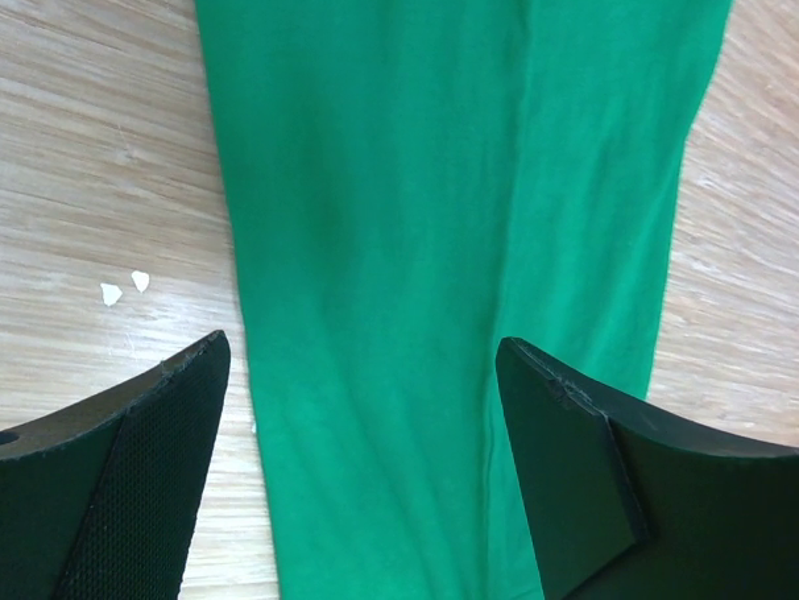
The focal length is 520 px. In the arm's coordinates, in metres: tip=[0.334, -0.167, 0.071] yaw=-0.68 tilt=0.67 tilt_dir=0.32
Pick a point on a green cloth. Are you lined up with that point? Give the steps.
Green cloth: pixel (451, 141)
Spot straight below the gripper: (314, 295)
Gap right in the image ≈ 0.053 m
Gap up in the image ≈ 0.055 m
Image right, in the arm's axes = (cos(yaw), sin(yaw)) = (cos(-0.68), sin(-0.68)) = (0.778, -0.629)
Image up, in the arm's axes = (-sin(yaw), cos(yaw)) = (0.629, 0.778)
Move = gap right × image right + gap up × image up = 0.053 × (0.778, -0.629) + 0.055 × (0.629, 0.778) = (0.076, 0.009) m
New position = tip + move = (0.334, -0.167) + (0.076, 0.009) = (0.410, -0.158) m
Distance to move = √(0.076² + 0.009²) = 0.077 m
Lined up (within 0.02 m)? 0.077 ≥ 0.02, so no
